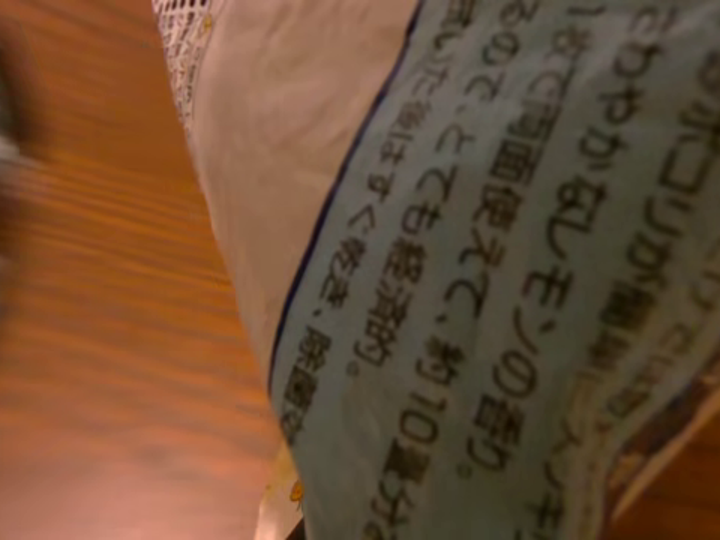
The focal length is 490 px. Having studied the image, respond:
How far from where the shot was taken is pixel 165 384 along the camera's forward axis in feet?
0.752

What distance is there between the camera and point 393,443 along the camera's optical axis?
0.061m

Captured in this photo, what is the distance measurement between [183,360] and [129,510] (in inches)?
2.61

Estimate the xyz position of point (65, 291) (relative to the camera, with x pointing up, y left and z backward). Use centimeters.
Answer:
(-1.0, 13.3, -23.1)

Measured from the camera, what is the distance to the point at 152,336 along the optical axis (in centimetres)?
23.3

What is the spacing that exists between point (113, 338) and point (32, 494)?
0.069 m

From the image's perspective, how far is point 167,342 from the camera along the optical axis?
0.233 m

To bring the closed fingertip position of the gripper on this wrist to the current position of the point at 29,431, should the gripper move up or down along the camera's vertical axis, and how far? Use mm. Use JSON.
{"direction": "down", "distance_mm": 34}

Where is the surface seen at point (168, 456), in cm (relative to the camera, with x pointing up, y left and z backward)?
(-8.3, 8.5, -22.4)

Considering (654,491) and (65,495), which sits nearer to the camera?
(65,495)

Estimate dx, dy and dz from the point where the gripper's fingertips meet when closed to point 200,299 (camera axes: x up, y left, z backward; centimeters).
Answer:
(2.1, 8.3, -14.4)

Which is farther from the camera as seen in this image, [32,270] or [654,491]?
[654,491]

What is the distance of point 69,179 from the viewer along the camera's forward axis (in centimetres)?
24.1

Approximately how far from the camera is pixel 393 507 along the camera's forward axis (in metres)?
0.059

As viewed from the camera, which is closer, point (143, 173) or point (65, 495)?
point (65, 495)

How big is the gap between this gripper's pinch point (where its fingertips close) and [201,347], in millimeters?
162

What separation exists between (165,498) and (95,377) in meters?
0.062

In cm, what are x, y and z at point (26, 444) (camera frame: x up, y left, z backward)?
(-7.4, 14.1, -21.7)

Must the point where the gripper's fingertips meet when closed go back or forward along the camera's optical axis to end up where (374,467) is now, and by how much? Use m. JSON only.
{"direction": "back", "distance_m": 0.032}

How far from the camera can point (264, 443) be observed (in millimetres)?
230

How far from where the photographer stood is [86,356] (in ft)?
0.744

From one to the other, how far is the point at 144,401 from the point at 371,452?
0.194 meters

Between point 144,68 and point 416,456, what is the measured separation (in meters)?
0.262

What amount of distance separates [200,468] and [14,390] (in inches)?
3.36

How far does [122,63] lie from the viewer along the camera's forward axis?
256mm
